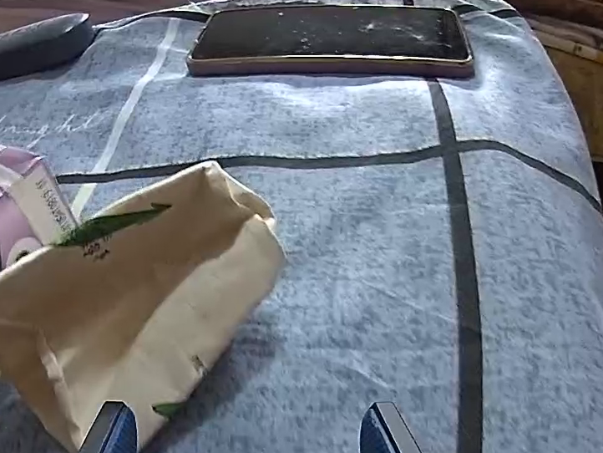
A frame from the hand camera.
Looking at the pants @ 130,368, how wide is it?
No pants in this image.
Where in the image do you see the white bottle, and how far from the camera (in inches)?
Not in this picture.
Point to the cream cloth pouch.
131,294
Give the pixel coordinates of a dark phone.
331,43
